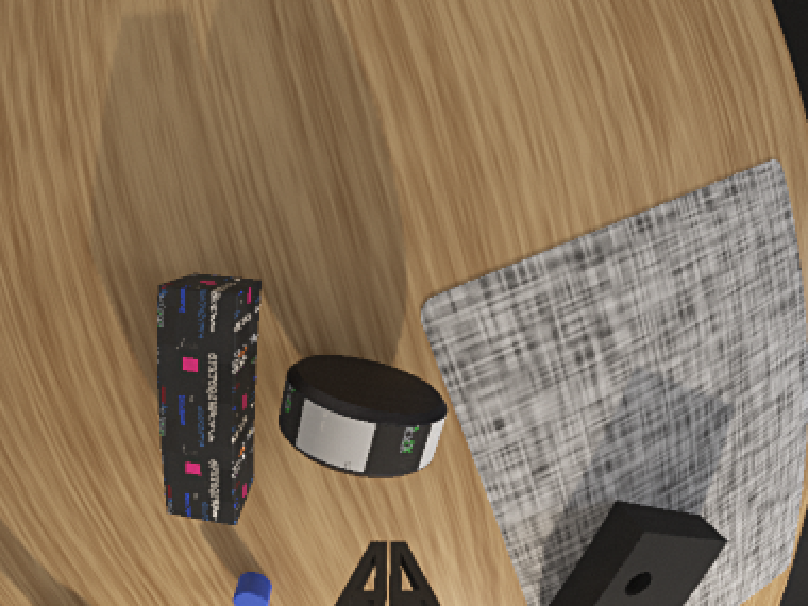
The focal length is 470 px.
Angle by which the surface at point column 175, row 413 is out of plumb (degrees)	90°
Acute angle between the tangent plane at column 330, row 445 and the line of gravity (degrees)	70°
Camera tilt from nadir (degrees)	11°
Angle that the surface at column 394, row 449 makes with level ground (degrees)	20°
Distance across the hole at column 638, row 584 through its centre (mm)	25 millimeters
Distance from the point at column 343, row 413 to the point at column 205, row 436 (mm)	83 millimeters
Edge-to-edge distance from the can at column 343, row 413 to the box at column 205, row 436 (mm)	22 millimeters
